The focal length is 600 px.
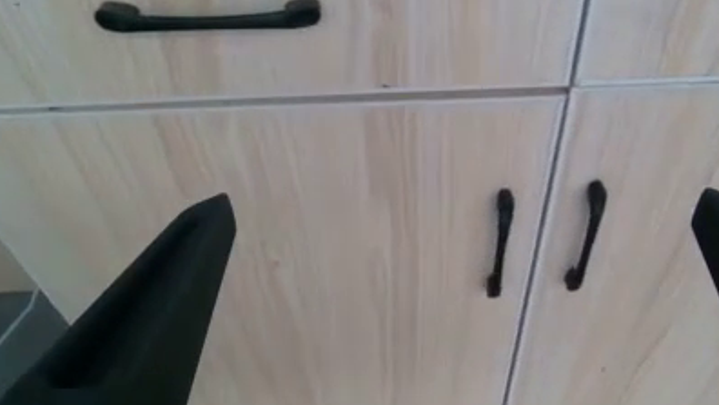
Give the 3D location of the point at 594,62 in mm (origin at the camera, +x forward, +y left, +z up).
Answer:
(409, -167, 99)

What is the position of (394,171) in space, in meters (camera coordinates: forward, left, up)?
(0.489, -0.031, 0.025)

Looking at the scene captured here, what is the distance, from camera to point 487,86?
42.4 cm

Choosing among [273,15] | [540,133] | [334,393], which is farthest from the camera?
[334,393]

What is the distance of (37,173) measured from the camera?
493 millimetres

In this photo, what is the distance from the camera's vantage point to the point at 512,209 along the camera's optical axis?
0.505 meters

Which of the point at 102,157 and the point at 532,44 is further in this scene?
the point at 102,157

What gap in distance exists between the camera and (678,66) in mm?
414

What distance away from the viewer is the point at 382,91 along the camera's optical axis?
0.428m

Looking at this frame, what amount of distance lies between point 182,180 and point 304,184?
9.7 cm

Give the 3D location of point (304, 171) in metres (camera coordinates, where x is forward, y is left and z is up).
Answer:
(0.490, 0.043, 0.024)

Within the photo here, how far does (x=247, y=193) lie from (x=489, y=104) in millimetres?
212

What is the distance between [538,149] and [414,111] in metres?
0.109

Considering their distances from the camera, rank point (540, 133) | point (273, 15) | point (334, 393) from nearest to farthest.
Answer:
point (273, 15) < point (540, 133) < point (334, 393)

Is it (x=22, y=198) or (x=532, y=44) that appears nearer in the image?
(x=532, y=44)

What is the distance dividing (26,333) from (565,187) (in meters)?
1.100

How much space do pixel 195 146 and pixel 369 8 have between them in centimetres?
17.7

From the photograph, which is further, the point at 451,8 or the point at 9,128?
the point at 9,128

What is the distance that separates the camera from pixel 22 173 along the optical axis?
1.616 ft

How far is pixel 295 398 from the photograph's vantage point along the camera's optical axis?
2.413 feet

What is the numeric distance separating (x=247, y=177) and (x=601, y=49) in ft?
0.940

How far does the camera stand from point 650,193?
1.664 feet

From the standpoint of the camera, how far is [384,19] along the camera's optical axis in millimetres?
386
